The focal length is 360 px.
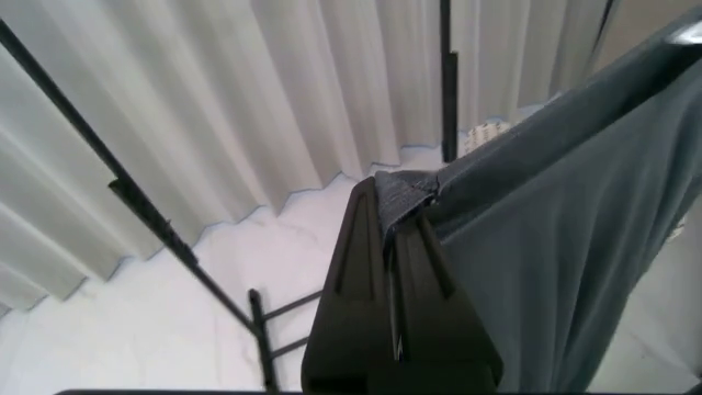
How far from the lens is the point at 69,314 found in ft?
4.72

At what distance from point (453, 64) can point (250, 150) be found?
0.90 metres

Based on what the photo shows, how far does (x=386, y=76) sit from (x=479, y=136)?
0.48m

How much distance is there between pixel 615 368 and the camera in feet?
3.08

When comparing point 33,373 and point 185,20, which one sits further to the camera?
point 33,373

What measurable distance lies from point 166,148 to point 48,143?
351 millimetres

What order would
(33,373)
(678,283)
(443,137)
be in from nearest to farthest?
1. (443,137)
2. (678,283)
3. (33,373)

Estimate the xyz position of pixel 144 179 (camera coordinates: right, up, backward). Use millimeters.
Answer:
(-787, 79, -1349)

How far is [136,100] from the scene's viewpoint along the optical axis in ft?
3.86

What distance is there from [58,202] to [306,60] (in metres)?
1.07

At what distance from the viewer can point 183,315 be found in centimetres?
133.2

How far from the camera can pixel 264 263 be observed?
1427 millimetres

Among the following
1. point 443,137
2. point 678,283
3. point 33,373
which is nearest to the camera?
point 443,137

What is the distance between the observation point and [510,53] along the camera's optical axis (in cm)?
153.3

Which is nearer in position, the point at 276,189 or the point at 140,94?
the point at 140,94

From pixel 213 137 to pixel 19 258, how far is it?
2.867 feet

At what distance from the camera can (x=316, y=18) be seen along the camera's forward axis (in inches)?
46.42

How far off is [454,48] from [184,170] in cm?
118.7

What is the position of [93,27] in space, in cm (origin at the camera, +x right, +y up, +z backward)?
(-73.5, 49.3, -100.5)

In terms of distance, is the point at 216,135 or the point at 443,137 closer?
the point at 443,137

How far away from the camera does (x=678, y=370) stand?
914mm

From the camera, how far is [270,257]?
1444 mm

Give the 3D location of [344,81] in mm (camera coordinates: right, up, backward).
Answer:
(-21, 448, -1350)
